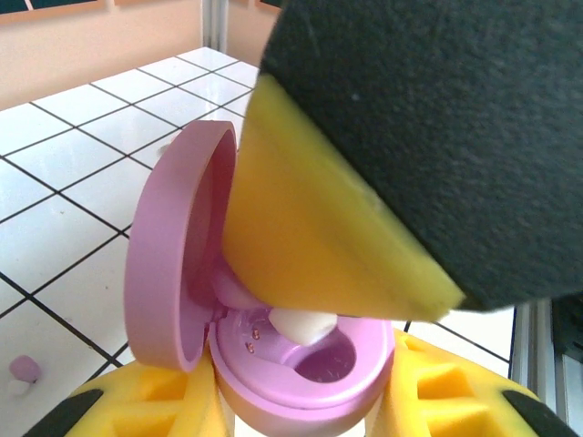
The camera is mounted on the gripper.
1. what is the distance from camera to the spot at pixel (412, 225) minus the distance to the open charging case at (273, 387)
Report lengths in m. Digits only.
-0.026
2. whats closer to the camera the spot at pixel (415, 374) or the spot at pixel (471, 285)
spot at pixel (471, 285)
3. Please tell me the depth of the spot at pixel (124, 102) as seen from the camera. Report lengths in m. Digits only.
0.570
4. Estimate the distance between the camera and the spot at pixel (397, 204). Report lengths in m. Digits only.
0.037
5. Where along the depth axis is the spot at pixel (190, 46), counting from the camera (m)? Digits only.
0.790
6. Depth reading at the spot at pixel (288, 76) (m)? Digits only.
0.036
